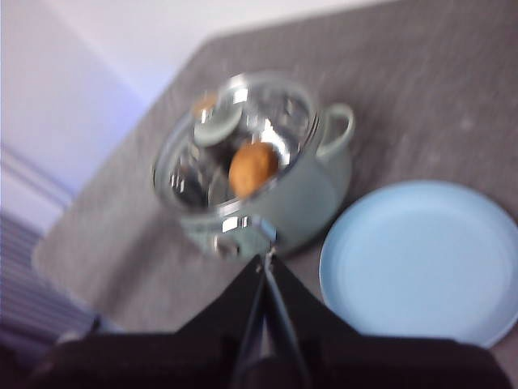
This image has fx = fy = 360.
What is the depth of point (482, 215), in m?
0.381
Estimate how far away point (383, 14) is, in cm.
70.1
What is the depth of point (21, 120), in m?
1.286
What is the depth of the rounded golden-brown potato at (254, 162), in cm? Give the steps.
Actual span: about 7.4 cm
Endpoints: (230, 184), (272, 147)
Span in pixels = sqrt((272 - 230)^2 + (184 - 147)^2) = 56 px
Depth = focal length * actual span / span in pixels = 360 * 7.4 / 56 = 47.6 cm
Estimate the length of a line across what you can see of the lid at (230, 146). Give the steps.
Actual span: about 21.6 cm
Endpoints: (176, 208), (290, 80)
Span in pixels = sqrt((290 - 176)^2 + (208 - 80)^2) = 171 px
